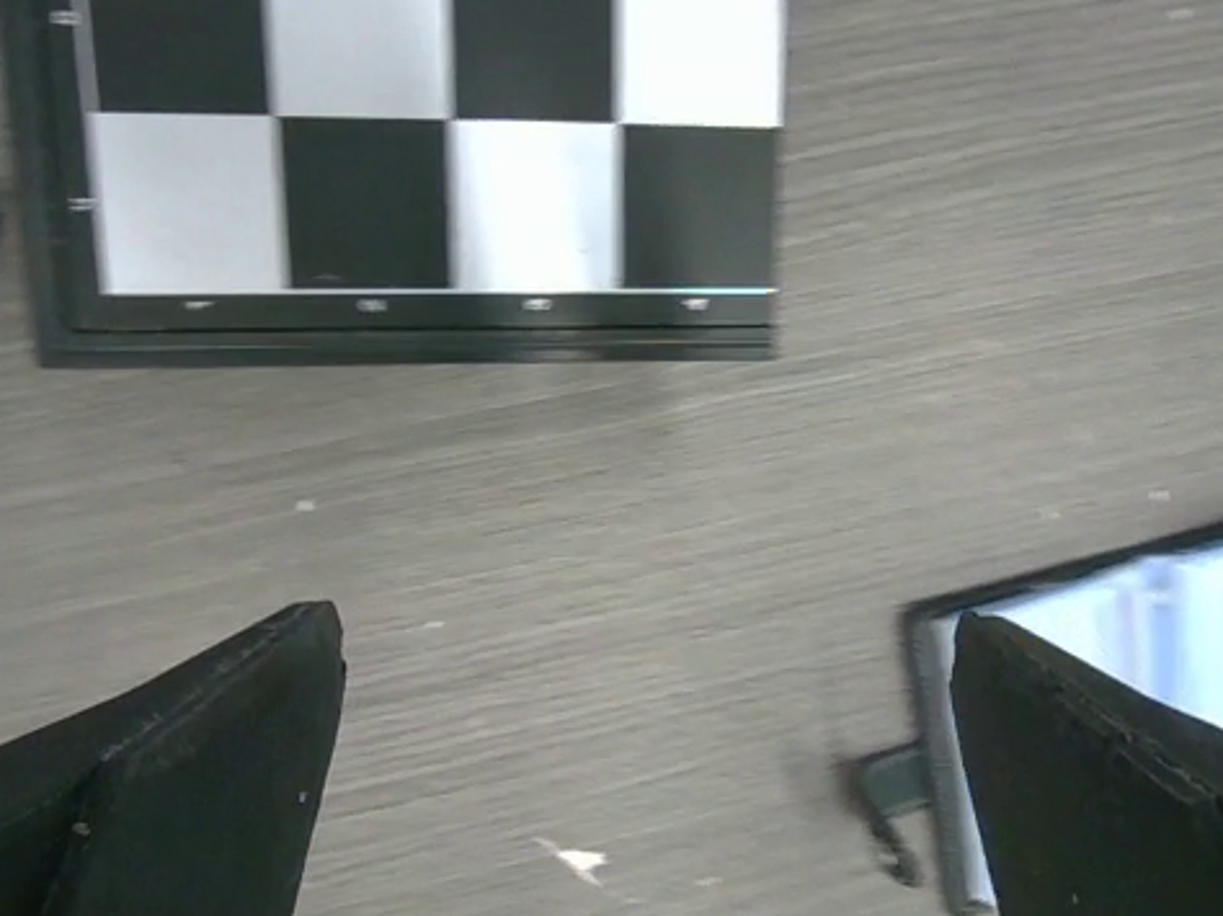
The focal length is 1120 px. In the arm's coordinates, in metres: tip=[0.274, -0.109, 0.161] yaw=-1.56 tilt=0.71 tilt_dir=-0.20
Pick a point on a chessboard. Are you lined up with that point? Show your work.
Chessboard: pixel (401, 86)
Spot straight below the gripper: (546, 458)
Gap right in the picture ≈ -0.032 m
Gap up in the picture ≈ 0.085 m
Picture right, in the arm's axes = (cos(yaw), sin(yaw)) = (cos(-1.56), sin(-1.56)) = (0.011, -1.000)
Picture up, in the arm's axes = (-sin(yaw), cos(yaw)) = (1.000, 0.011)
Move = gap right × picture right + gap up × picture up = -0.032 × (0.011, -1.000) + 0.085 × (1.000, 0.011) = (0.085, 0.033) m
Target = tip + move = (0.274, -0.109) + (0.085, 0.033) = (0.359, -0.076) m
Distance to move = √(0.085² + 0.033²) = 0.091 m
Lined up (within 0.02 m)? 0.091 ≥ 0.02, so no
